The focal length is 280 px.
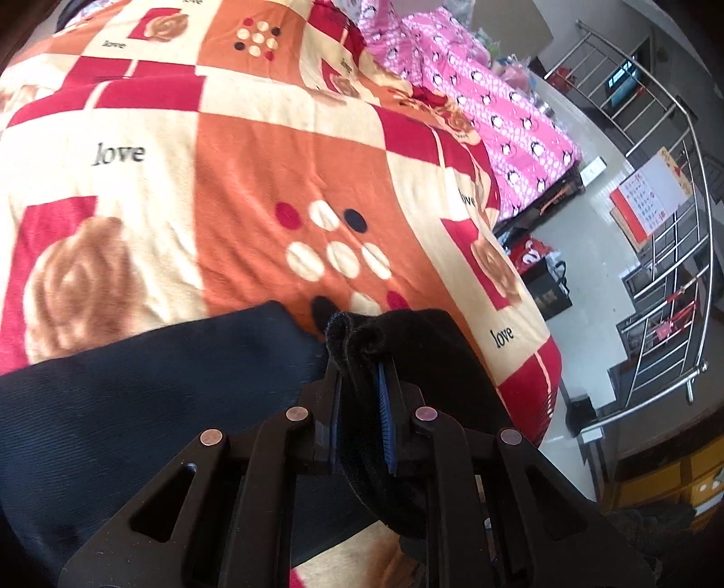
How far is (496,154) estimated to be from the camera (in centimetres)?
81.6

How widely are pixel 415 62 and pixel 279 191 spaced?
1107mm

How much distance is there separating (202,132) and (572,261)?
2.017 m

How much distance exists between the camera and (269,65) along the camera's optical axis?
1.444 ft

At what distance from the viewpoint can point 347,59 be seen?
0.639 m

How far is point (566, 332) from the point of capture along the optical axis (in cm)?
153.8

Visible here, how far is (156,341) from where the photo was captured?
119 mm

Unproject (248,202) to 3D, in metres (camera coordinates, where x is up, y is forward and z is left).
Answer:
(0.083, 0.224, 0.097)

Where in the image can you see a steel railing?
[670, 253]

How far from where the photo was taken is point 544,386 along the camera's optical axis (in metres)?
0.336

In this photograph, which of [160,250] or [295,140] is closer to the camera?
[160,250]

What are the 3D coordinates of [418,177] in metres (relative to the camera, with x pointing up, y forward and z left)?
(0.181, 0.395, -0.092)

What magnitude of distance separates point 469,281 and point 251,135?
1.053ft

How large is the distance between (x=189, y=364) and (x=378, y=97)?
0.863 m

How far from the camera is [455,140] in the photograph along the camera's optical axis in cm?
47.7

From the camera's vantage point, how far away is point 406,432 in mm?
79

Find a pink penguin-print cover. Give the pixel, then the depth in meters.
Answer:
(498, 100), 0.757 meters

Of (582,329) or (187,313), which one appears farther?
(582,329)

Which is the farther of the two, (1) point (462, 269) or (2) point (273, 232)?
(1) point (462, 269)
